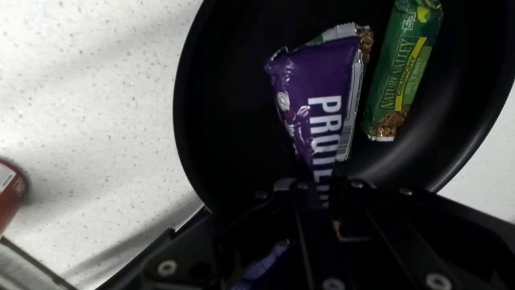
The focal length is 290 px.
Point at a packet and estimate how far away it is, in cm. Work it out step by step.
Pixel: (417, 14)
Edge pixels: (378, 61), (422, 75)
Span in pixels = √((422 − 378)² + (75 − 61)²) = 46 px
Real span ≈ 4.0 cm
Distance = focal length × real span / span in pixels = 290 × 4.0 / 46 = 25.2 cm
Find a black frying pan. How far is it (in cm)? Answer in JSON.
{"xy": [231, 137], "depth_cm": 26.1}
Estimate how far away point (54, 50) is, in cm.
20.5
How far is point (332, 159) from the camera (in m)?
0.146
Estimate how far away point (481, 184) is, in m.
0.411
